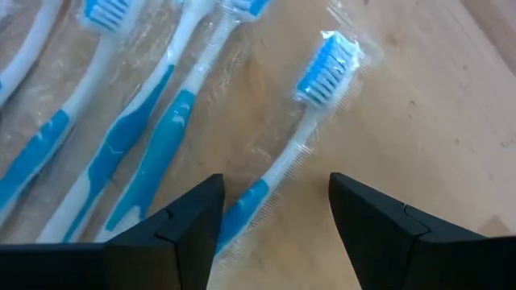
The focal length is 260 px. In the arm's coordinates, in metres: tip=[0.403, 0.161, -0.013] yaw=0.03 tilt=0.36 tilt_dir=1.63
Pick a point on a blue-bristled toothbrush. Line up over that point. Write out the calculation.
Blue-bristled toothbrush: pixel (321, 89)
Where the gripper would land: (281, 186)
Error right in the picture ≈ 0.014 m
Error up in the picture ≈ 0.039 m
Picture right, in the arm's axes = (cos(yaw), sin(yaw)) = (cos(0.03), sin(0.03)) = (1.000, 0.030)
Picture up, in the arm's axes = (-sin(yaw), cos(yaw)) = (-0.030, 1.000)
Move = error right × picture right + error up × picture up = 0.014 × (1.000, 0.030) + 0.039 × (-0.030, 1.000) = (0.013, 0.039) m
Target = tip + move = (0.403, 0.161) + (0.013, 0.039) = (0.416, 0.200) m
Distance to move = √(0.013² + 0.039²) = 0.041 m
Lined up before the move (within 0.02 m)? 0.041 ≥ 0.02, so no
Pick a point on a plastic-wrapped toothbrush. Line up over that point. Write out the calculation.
Plastic-wrapped toothbrush: pixel (13, 73)
Where the gripper would land: (281, 186)
Error right in the picture ≈ -0.101 m
Error up in the picture ≈ 0.044 m
Picture right, in the arm's axes = (cos(yaw), sin(yaw)) = (cos(0.03), sin(0.03)) = (1.000, 0.030)
Picture up, in the arm's axes = (-sin(yaw), cos(yaw)) = (-0.030, 1.000)
Move = error right × picture right + error up × picture up = -0.101 × (1.000, 0.030) + 0.044 × (-0.030, 1.000) = (-0.102, 0.041) m
Target = tip + move = (0.403, 0.161) + (-0.102, 0.041) = (0.301, 0.202) m
Distance to move = √((-0.102)² + 0.041²) = 0.110 m
Lined up before the move (within 0.02 m)? 0.110 ≥ 0.02, so no
